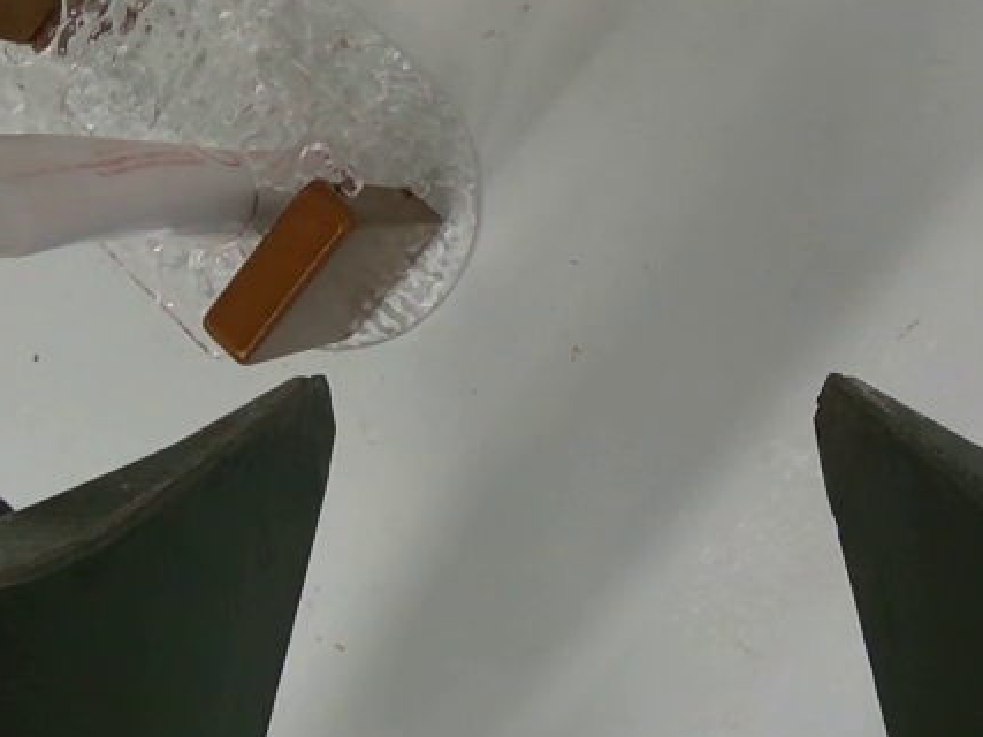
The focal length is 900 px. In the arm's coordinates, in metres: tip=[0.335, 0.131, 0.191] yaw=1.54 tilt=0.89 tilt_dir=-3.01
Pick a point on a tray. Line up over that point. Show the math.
Tray: pixel (226, 81)
Spot straight below the gripper: (671, 333)
Error right in the image ≈ -0.170 m
Error up in the image ≈ 0.097 m
Image right, in the arm's axes = (cos(yaw), sin(yaw)) = (cos(1.54), sin(1.54)) = (0.031, 1.000)
Image up, in the arm's axes = (-sin(yaw), cos(yaw)) = (-1.000, 0.031)
Move = error right × image right + error up × image up = -0.170 × (0.031, 1.000) + 0.097 × (-1.000, 0.031) = (-0.102, -0.167) m
Target = tip + move = (0.335, 0.131) + (-0.102, -0.167) = (0.233, -0.036) m
Distance to move = √((-0.102)² + (-0.167)²) = 0.196 m
Already lined up (within 0.02 m)? 0.196 ≥ 0.02, so no
